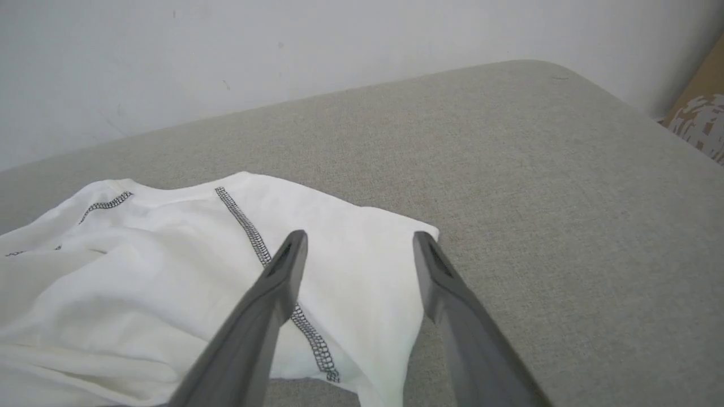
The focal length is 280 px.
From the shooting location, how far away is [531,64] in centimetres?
43.4

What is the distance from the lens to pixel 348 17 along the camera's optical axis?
0.486 meters

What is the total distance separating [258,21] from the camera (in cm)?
47.1

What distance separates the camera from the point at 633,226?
0.648ft

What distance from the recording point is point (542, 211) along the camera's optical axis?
21.9 cm

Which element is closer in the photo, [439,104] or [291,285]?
[291,285]

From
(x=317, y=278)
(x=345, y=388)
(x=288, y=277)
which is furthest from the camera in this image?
(x=317, y=278)

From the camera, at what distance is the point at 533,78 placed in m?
0.390

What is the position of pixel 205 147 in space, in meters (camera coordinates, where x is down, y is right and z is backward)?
(-0.070, -0.197, -0.350)

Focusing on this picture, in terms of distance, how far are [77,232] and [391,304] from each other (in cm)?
28.2

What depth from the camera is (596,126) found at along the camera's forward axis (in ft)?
0.942

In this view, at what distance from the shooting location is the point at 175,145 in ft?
1.213

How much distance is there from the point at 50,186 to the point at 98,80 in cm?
27.4

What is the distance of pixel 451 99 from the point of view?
1.207 ft

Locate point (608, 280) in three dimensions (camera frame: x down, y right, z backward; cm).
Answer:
(5.0, 16.2, -17.5)

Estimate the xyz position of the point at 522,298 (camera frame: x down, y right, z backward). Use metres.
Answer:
(0.062, 0.105, -0.177)

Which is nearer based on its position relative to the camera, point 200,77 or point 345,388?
point 345,388

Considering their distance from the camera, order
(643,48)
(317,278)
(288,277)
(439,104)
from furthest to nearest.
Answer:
1. (643,48)
2. (439,104)
3. (317,278)
4. (288,277)

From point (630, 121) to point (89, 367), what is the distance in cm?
50.5

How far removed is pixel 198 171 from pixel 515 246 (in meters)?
0.319

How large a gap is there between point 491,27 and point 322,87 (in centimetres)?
35.3

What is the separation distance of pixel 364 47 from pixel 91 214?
0.489 m

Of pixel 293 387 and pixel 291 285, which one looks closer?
pixel 291 285
